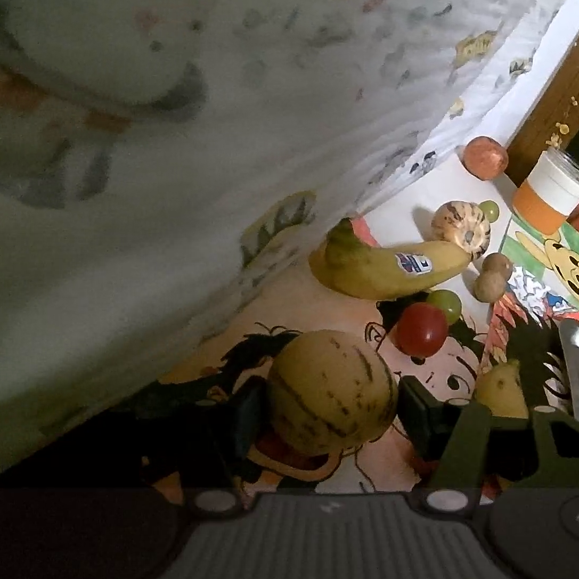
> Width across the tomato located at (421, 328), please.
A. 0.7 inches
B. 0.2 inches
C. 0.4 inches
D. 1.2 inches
D
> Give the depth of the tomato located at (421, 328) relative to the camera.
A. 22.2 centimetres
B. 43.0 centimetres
A
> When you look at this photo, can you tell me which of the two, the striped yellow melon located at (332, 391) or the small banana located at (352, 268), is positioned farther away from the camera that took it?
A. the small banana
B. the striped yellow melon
A
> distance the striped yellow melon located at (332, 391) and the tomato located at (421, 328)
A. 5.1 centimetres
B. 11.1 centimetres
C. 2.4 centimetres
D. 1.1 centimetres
B
